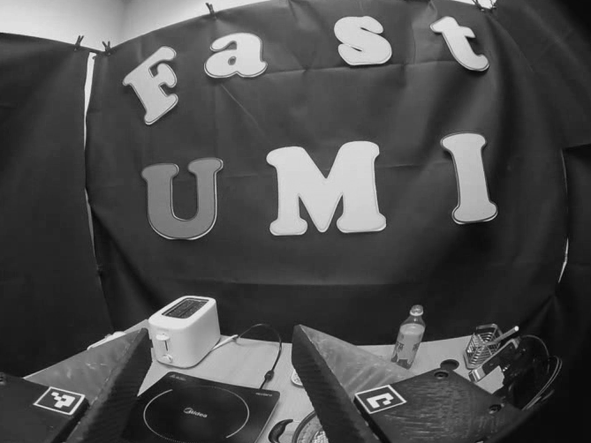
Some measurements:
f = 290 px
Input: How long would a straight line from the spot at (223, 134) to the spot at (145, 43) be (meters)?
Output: 0.656 metres
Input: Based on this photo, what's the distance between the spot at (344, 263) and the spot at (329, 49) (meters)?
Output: 0.762 metres
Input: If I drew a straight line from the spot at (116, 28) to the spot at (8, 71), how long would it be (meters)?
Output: 1.036 metres
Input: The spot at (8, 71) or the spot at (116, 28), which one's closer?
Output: The spot at (8, 71)
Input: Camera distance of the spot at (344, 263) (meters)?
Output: 0.805 metres
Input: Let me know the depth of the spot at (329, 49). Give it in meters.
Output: 0.765 metres
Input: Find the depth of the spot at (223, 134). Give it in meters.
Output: 0.835 metres
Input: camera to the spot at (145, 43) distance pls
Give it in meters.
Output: 0.838 metres
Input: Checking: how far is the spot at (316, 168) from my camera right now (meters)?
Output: 0.803 metres
